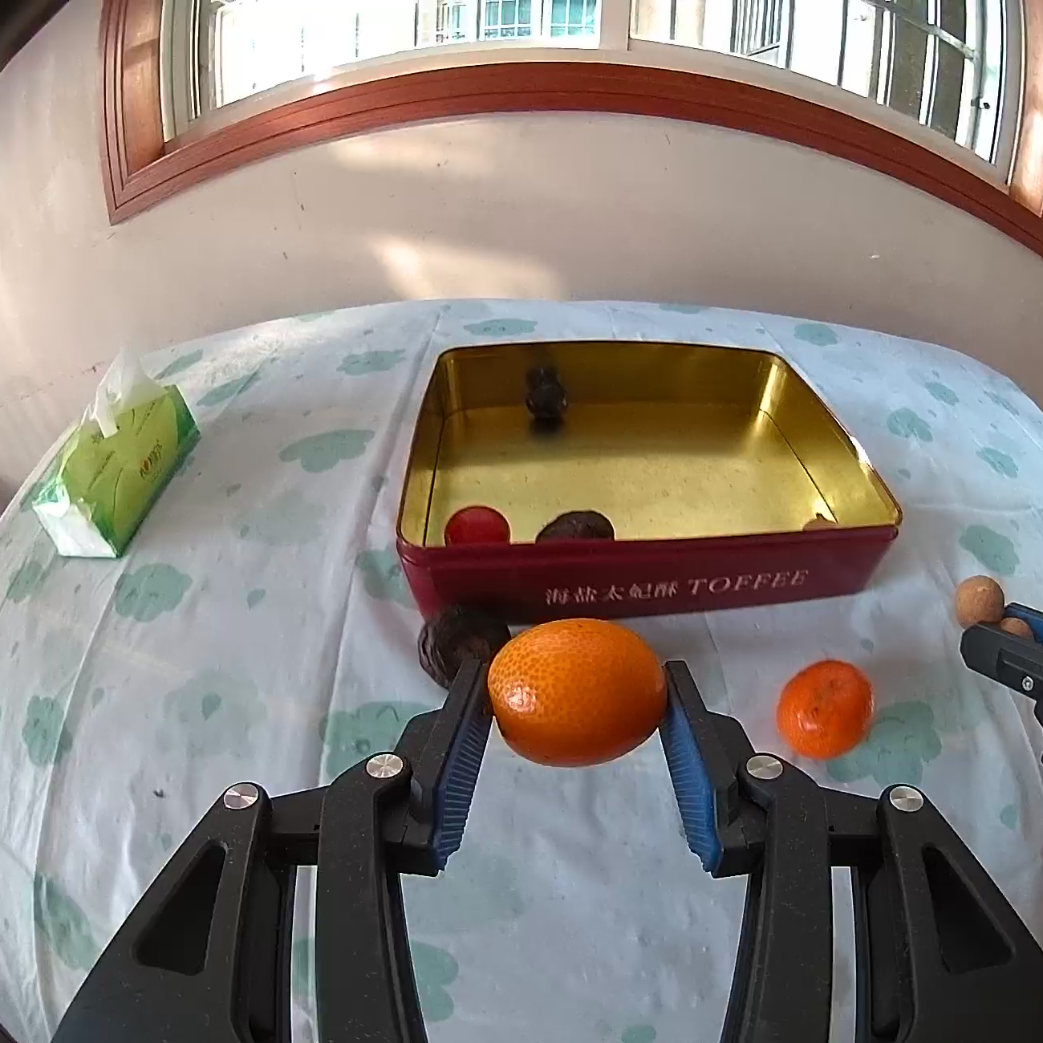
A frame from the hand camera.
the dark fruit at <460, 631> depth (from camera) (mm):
184
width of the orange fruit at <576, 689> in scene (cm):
3.8
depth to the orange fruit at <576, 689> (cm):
9.7
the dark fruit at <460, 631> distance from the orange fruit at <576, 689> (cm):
9.8
